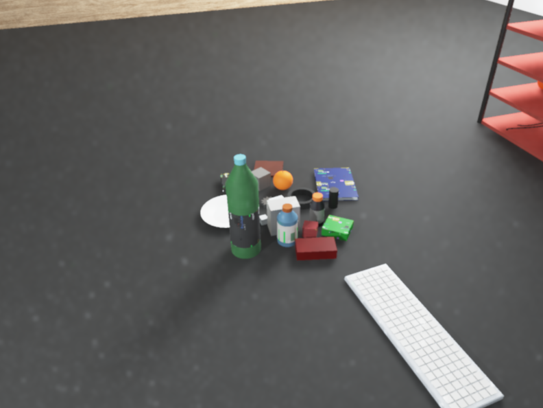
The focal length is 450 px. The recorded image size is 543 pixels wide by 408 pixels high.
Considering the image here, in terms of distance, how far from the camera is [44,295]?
1.22 meters

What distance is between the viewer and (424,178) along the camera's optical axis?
1654 mm

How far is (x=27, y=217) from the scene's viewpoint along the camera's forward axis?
1508 mm

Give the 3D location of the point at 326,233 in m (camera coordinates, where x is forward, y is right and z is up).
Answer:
(1.386, 0.169, -0.089)

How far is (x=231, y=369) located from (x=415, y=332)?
1.437 feet

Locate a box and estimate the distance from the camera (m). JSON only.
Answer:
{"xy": [337, 227], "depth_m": 1.383}

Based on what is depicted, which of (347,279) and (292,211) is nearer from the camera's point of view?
(347,279)

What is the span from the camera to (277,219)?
1328 mm

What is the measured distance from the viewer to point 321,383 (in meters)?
0.98

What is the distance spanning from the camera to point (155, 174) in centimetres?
171.9

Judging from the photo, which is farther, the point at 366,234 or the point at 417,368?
the point at 366,234

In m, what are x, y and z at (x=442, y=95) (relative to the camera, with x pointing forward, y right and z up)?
(2.285, 0.862, 0.544)

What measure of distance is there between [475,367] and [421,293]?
0.24 metres

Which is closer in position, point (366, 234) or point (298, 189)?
point (366, 234)

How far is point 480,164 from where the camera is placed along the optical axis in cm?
172.5

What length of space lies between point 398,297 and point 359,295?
99mm

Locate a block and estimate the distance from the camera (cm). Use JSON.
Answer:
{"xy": [262, 178], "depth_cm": 159.0}

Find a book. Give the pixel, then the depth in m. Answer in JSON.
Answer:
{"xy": [336, 180], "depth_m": 1.629}

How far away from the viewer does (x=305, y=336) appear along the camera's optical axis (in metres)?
1.08

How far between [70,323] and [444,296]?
37.67 inches
